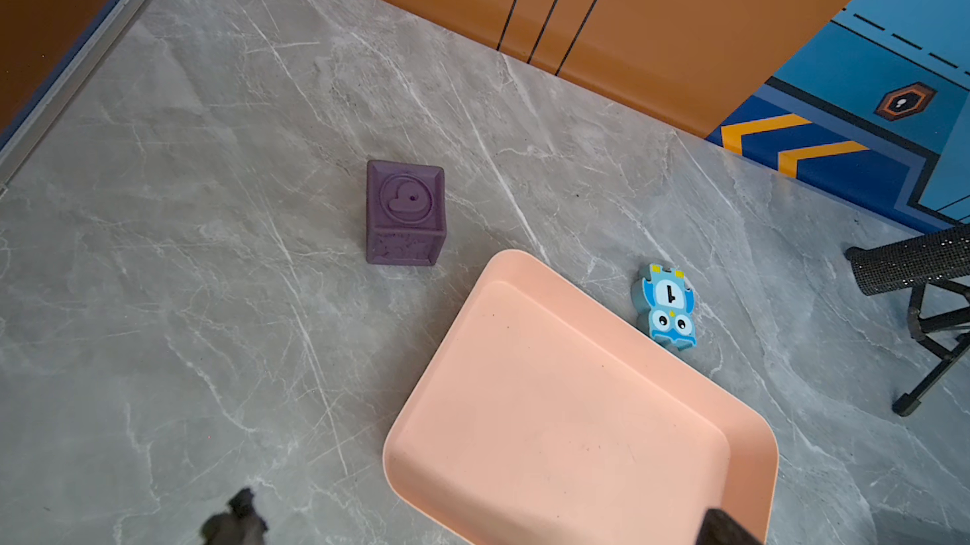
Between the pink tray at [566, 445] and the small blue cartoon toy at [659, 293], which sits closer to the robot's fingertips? The pink tray.
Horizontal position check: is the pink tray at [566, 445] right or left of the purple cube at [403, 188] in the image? Right.
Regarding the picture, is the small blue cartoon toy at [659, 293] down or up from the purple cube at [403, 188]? Down.
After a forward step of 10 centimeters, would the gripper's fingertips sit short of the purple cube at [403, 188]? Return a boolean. True
